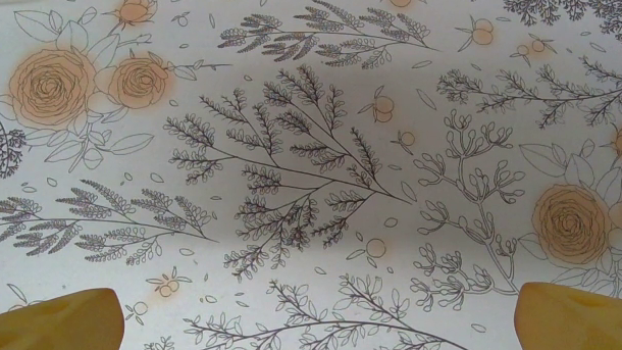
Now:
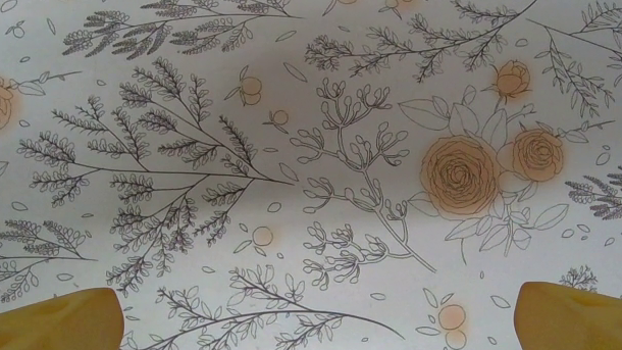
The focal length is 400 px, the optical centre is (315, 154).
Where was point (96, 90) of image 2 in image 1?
[242, 84]
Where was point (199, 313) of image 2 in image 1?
[305, 312]
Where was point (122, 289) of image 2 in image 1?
[237, 274]
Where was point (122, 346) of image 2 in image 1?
[228, 329]
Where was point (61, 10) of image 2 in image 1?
[223, 8]
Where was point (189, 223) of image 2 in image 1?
[308, 223]
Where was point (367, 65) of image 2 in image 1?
[494, 104]
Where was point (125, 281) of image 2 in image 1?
[241, 267]
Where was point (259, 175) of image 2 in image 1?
[381, 189]
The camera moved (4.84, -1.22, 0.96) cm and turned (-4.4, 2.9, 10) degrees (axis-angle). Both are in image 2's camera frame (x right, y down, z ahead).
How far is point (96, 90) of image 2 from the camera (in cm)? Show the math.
In image 1: (242, 84)
Lens distortion: small
With the camera's turn undone = (242, 84) rotated by (4.4, -2.9, -10) degrees = (206, 67)
Disparity in x = 206 − 96 = 110 px
Pixels from centre = 206 − 315 = -109 px
Depth = (focal length × move right − pixels from centre × move ahead) ÷ disparity = (400 × 4.84 − (-109) × 0.96) ÷ 110 = (1936 − (-104.64)) ÷ 110 = 2040.64 ÷ 110 = 18.6 cm
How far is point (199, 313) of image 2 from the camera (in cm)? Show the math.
In image 1: (305, 312)
Lens distortion: small
With the camera's turn undone = (305, 312) rotated by (4.4, -2.9, -10) degrees = (310, 279)
Disparity in x = 310 − 199 = 111 px
Pixels from centre = 310 − 315 = -5 px
Depth = (focal length × move right − pixels from centre × move ahead) ÷ disparity = (400 × 4.84 − (-5) × 0.96) ÷ 111 = (1936 − (-4.8)) ÷ 111 = 1940.8 ÷ 111 = 17.5 cm
